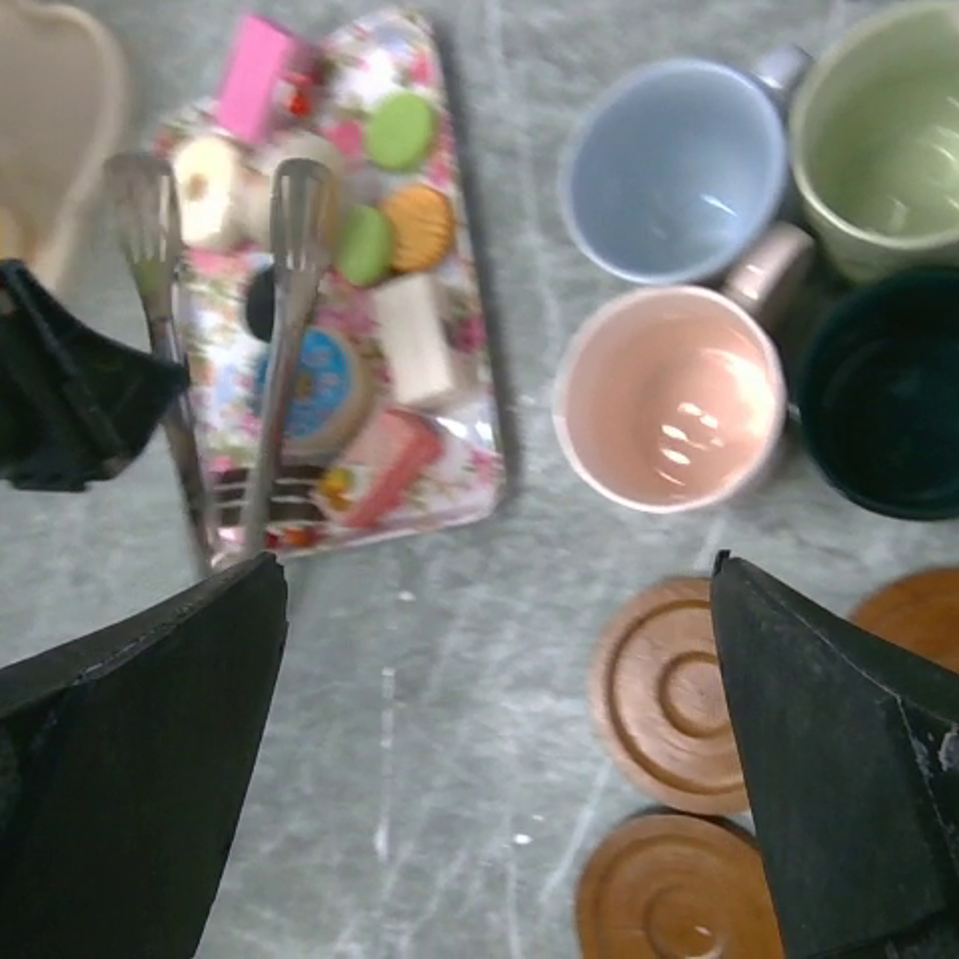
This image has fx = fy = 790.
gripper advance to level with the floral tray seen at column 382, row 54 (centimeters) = 40.4
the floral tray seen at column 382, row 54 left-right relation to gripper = left
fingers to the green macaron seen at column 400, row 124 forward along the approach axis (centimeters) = 35.6
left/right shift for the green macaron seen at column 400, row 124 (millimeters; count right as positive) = -68
